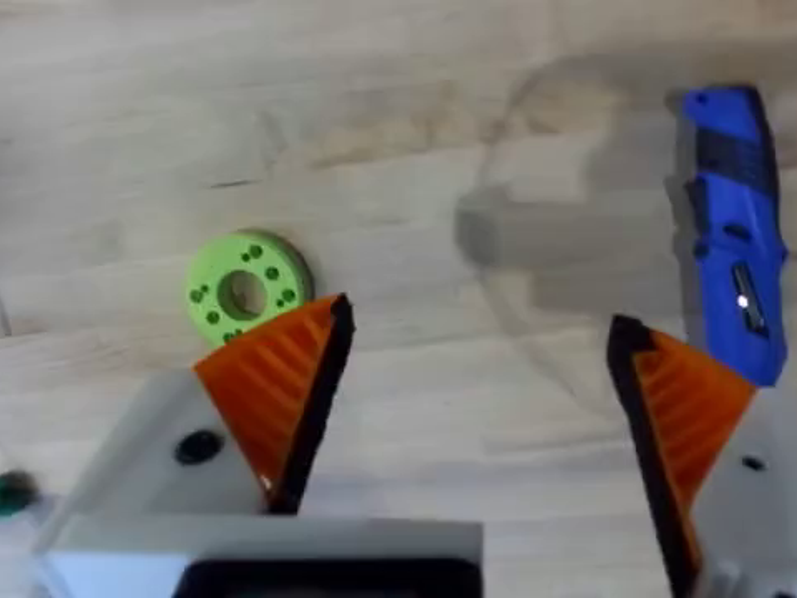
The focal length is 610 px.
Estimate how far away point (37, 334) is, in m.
0.48
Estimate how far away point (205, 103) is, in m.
0.43
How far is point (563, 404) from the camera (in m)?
0.44
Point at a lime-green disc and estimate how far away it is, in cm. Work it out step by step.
Position in the image: (248, 276)
Edges: (188, 306), (297, 253)
Apparent span = sqrt((297 - 188)**2 + (306 - 253)**2) = 121 px
Physical span ~ 8.9 cm
Distance = focal length * physical span / apparent span = 610 * 8.9 / 121 = 44.9 cm
